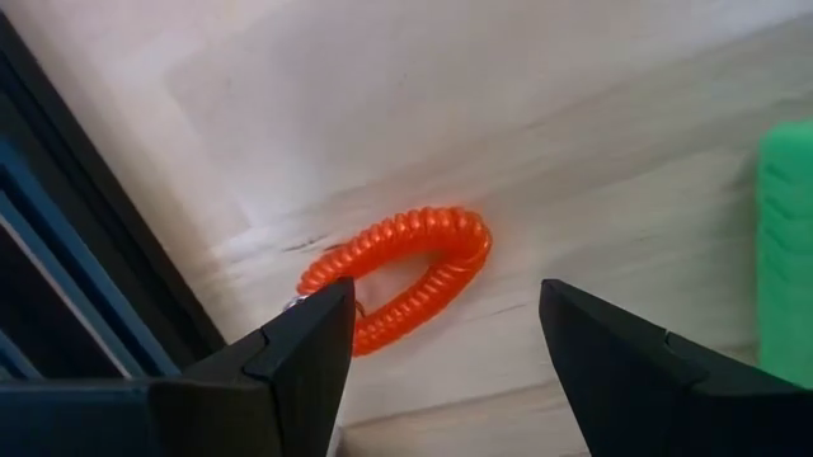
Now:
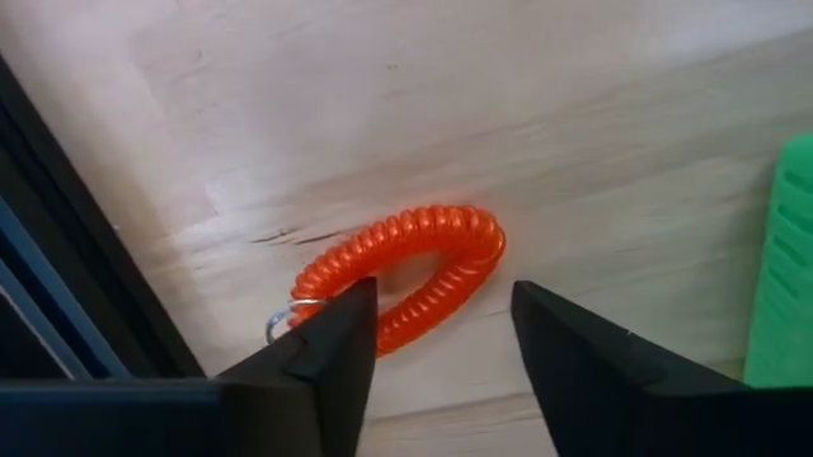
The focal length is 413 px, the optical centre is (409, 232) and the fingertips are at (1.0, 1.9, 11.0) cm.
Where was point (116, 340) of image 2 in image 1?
[168, 345]
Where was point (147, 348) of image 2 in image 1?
[196, 352]
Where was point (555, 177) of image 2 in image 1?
[553, 176]
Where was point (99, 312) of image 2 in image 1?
[154, 320]
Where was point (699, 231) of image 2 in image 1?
[690, 223]
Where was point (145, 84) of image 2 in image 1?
[182, 113]
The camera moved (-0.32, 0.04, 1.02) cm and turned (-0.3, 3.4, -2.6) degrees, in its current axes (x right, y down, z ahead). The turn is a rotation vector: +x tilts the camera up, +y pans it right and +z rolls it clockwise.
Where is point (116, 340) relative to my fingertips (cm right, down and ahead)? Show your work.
Match in image 1: (168, 345)
Lens distortion: small, but the point shifts too little to triangulate reliably
Depth ~ 11.3 cm
Right of the camera = (x - centre x) * depth / focal length = (116 - 409) * 11.3 / 413 = -8.0 cm
Down from the camera = (y - centre y) * depth / focal length = (340 - 232) * 11.3 / 413 = 3.0 cm
Offset = (right, down, depth) - fingertips = (-8.0, 3.0, 11.3) - (1.0, 1.9, 11.0) = (-9.0, 1.1, 0.3) cm
Would closing now pinch that exact spot? no
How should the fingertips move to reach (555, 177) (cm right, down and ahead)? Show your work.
Match in image 1: (553, 176)
Lens distortion: small
Without the rotation = (553, 176) rotated by (0.3, -3.4, 2.6) degrees = (529, 181)
Disparity in x = 529 - 555 = -26 px
Pixels from centre = 529 - 409 = 120 px
Depth = (focal length * move right - pixels from centre * move ahead) / disparity = (413 * (-0.32) - 120 * 1.02) / (-26) = (-132.16 - 122.4) / (-26) = -254.56 / (-26) = 9.8 cm
Right of the camera = (x - centre x) * depth / focal length = (555 - 409) * 9.8 / 413 = 3.5 cm
Down from the camera = (y - centre y) * depth / focal length = (177 - 232) * 9.8 / 413 = -1.3 cm
Offset = (right, down, depth) - fingertips = (3.5, -1.3, 9.8) - (1.0, 1.9, 11.0) = (2.5, -3.2, -1.2) cm
Would closing now pinch that exact spot? no
